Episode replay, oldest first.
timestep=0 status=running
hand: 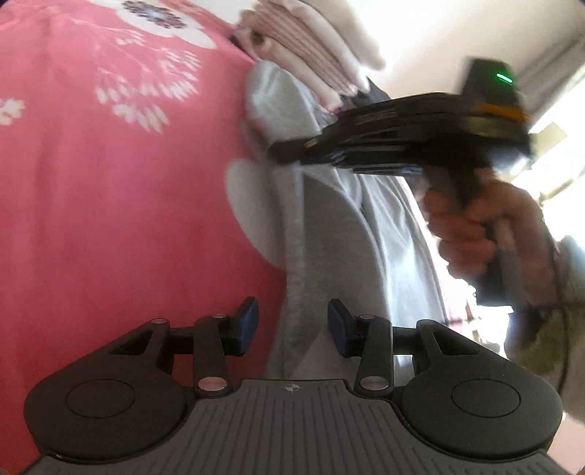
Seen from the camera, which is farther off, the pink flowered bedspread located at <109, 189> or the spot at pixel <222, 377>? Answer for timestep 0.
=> pink flowered bedspread located at <109, 189>
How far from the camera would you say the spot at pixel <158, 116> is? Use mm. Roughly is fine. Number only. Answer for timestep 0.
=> 183
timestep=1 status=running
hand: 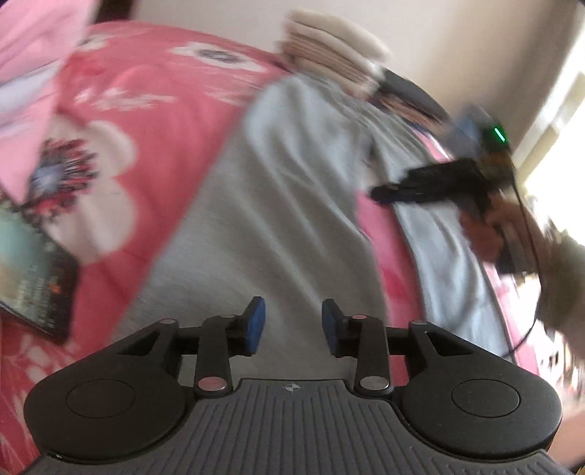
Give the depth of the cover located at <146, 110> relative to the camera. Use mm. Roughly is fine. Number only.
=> 302
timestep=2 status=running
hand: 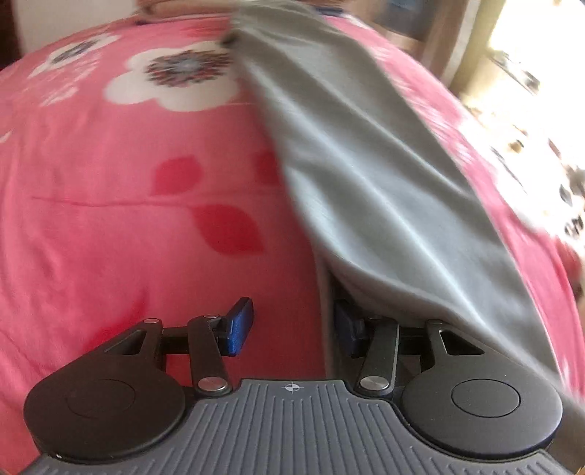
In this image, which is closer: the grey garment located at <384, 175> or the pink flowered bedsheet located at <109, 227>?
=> pink flowered bedsheet
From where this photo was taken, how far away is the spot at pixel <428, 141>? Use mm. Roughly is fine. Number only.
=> 264
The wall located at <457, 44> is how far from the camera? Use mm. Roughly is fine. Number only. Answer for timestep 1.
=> 1209
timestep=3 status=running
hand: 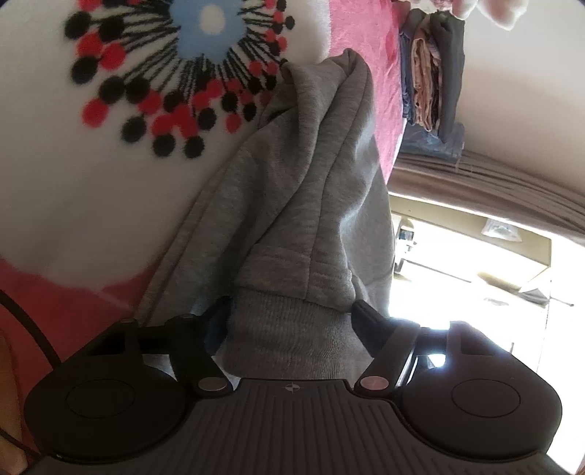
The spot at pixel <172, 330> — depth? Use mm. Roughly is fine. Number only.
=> 85
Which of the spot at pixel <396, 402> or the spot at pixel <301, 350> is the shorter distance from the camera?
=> spot at pixel <396, 402>
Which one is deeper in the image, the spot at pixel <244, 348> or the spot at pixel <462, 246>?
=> spot at pixel <462, 246>
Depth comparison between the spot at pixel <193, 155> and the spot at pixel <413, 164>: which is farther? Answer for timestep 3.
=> spot at pixel <413, 164>
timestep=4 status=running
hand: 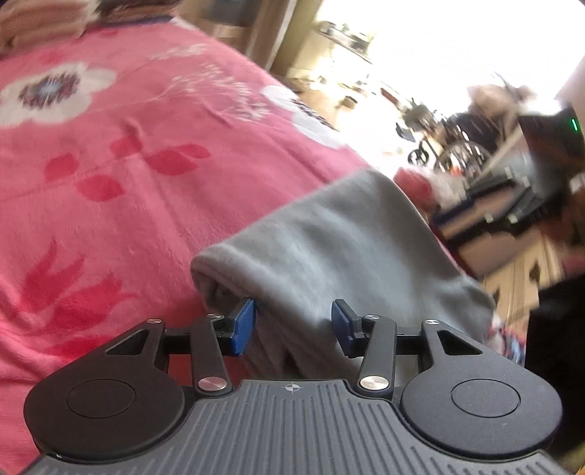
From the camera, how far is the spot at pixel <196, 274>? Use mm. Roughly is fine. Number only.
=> 162
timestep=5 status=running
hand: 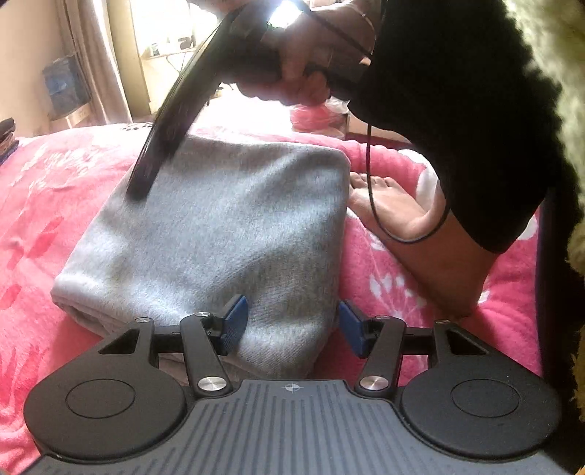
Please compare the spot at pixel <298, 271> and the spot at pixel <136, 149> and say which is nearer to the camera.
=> spot at pixel <298, 271>
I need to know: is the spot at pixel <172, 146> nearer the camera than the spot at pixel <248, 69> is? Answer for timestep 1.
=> Yes
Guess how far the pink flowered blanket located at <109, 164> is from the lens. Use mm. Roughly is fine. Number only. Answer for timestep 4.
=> 223
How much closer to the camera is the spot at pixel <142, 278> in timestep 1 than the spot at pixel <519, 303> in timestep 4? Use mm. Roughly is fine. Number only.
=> 475
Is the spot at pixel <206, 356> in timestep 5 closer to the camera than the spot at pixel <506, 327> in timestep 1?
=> Yes
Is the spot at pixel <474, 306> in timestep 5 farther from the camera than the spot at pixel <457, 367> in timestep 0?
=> Yes
